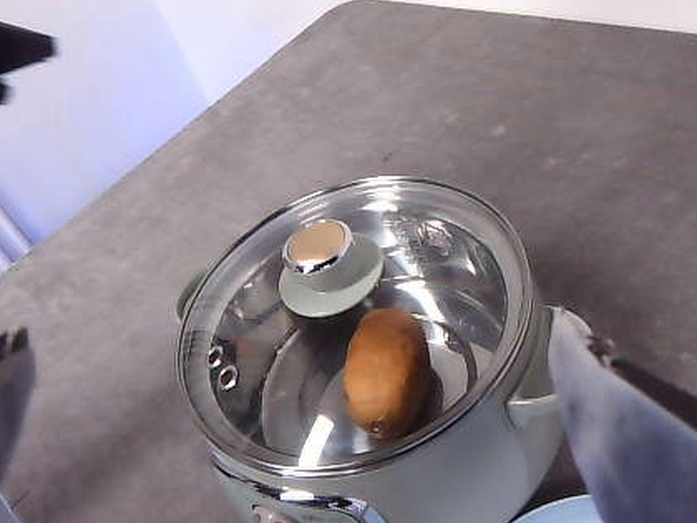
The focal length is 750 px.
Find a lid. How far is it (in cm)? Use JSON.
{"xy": [412, 246], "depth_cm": 55.9}
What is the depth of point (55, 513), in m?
0.626
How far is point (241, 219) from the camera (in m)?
0.829
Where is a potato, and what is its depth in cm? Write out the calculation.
Position in the image: (387, 362)
Edges: (344, 373), (430, 373)
Size in pixels = 430 - 344 = 86 px
Real size ≈ 5.8 cm
Distance from the camera = focal length × real size / size in pixels = 750 × 5.8 / 86 = 50.6 cm
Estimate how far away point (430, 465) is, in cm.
40.7
